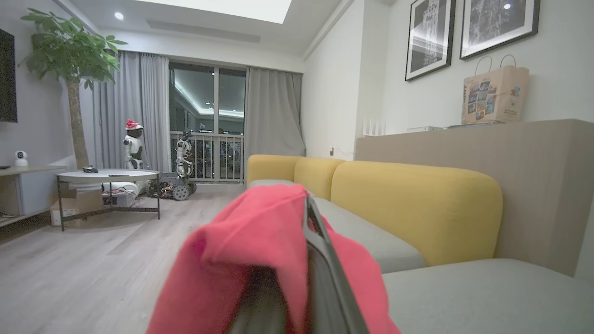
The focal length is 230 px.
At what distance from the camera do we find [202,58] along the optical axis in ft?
11.39

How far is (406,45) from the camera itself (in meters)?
1.94

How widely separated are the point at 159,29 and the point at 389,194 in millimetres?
3820

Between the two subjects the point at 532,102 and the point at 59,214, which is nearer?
the point at 532,102

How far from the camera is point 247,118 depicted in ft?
12.20

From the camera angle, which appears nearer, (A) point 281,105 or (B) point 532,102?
(B) point 532,102

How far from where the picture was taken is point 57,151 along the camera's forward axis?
2.32 metres

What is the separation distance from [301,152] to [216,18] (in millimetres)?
2192

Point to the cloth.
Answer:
(260, 232)

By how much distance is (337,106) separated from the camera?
8.471 feet

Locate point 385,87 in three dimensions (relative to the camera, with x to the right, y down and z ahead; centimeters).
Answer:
(83.6, -75.5, 218.2)

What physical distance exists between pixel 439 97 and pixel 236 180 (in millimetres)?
3174

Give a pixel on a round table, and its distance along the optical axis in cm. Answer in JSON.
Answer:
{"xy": [109, 175], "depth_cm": 198.3}

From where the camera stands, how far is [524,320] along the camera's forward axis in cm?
51.2

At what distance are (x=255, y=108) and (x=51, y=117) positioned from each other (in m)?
2.40

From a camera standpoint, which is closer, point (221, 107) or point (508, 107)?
point (508, 107)

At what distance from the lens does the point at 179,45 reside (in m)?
3.39

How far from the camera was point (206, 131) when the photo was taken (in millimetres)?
3837

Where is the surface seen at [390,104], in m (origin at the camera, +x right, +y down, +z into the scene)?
(0.848, -0.576, 2.105)
